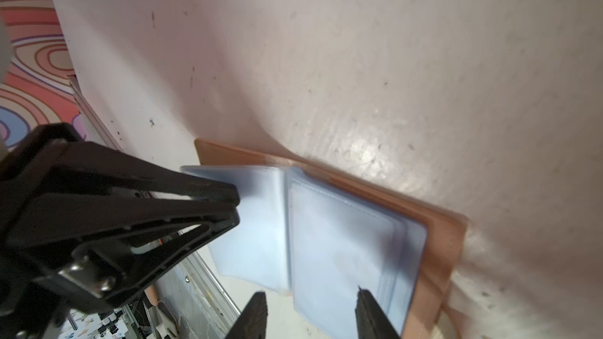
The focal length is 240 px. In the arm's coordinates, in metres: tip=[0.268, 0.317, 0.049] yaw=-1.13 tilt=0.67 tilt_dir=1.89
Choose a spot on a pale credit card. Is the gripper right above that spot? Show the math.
Pale credit card: at (340, 247)
Spot straight below the gripper: (357, 254)
Offset right in the image ≈ -0.010 m
Offset up in the image ≈ -0.001 m
Image right, in the arm's axes = (cos(yaw), sin(yaw)) = (cos(-1.13), sin(-1.13)) = (0.427, -0.904)
Image up, in the arm's axes = (-sin(yaw), cos(yaw)) = (0.904, 0.427)
Move = offset right × image right + offset up × image up = -0.010 × (0.427, -0.904) + (-0.001) × (0.904, 0.427) = (-0.005, 0.009) m
Target = tip + move = (0.268, 0.317) + (-0.005, 0.009) = (0.263, 0.326) m
Length of the move = √((-0.005)² + 0.009²) = 0.010 m
Lined up (within 0.02 m)? 0.010 < 0.02, so yes
